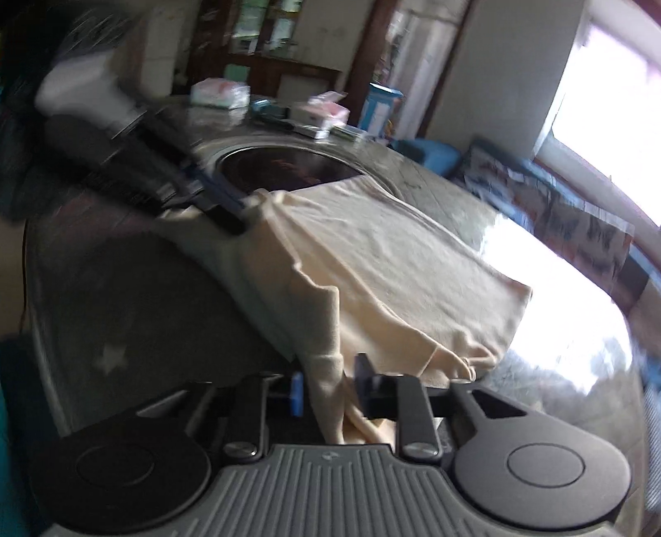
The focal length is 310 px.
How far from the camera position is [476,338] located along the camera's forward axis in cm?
23.7

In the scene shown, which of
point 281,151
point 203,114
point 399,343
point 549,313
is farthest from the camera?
point 203,114

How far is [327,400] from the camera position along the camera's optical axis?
0.134 metres

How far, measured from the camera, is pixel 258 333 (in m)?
0.195

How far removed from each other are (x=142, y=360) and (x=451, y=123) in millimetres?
2331

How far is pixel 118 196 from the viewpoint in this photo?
13.2 centimetres

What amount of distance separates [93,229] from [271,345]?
204 millimetres

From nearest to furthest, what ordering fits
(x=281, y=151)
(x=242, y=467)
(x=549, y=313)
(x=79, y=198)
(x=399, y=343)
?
(x=242, y=467)
(x=399, y=343)
(x=79, y=198)
(x=549, y=313)
(x=281, y=151)

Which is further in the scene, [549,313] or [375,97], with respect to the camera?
[375,97]

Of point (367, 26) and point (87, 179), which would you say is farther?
point (367, 26)

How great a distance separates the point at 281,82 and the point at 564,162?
8.568 feet

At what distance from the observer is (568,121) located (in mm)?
1780

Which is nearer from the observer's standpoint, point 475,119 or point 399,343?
point 399,343

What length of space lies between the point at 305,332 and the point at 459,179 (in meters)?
1.820

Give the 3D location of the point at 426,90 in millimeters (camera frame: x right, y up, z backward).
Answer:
(1430, 2934, -3755)

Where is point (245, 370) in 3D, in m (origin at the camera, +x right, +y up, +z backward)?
(-0.050, -0.049, -0.173)

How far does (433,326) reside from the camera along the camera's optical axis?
0.772ft

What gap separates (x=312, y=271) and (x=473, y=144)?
203.2 cm

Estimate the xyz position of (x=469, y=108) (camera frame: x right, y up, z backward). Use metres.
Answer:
(0.978, 1.265, -1.750)

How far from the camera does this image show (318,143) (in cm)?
54.9

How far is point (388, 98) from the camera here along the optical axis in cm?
304.5

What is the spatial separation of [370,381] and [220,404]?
0.166ft

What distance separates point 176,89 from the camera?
339.1 centimetres
